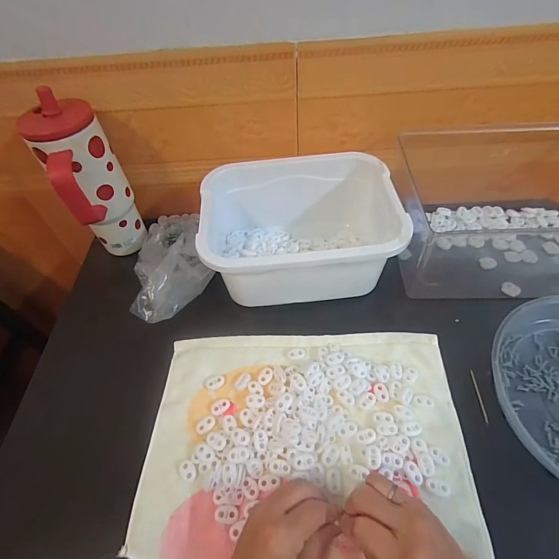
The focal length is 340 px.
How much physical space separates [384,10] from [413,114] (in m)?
0.70

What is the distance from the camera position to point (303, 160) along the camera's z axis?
1.574 ft

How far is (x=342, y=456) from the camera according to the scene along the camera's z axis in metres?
0.35

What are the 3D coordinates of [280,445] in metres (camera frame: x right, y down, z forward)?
(0.001, 0.174, 0.351)

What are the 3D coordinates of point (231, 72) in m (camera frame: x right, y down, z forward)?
(-0.060, -0.255, 0.415)

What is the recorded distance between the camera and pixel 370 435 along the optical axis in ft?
1.17

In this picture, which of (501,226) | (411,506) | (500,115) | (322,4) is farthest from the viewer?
(322,4)

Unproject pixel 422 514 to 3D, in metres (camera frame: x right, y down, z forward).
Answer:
(0.120, 0.198, 0.283)

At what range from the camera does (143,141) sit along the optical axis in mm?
502

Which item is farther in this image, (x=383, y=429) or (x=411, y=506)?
(x=383, y=429)

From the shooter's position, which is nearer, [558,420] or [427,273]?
[558,420]

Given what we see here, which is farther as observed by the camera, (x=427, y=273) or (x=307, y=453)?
(x=427, y=273)

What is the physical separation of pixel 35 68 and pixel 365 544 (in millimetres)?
610

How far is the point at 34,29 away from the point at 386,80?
0.54 m

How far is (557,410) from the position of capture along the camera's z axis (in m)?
0.37

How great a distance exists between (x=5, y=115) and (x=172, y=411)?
0.50m

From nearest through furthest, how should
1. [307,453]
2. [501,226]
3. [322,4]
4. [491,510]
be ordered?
1. [307,453]
2. [491,510]
3. [501,226]
4. [322,4]

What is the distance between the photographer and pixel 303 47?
403 millimetres

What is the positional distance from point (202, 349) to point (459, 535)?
32.6cm

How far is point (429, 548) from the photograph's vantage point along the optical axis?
25.2cm

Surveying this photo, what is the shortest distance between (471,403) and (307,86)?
45.5 centimetres

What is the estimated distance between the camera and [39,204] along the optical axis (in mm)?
604

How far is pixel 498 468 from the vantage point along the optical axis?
1.277ft
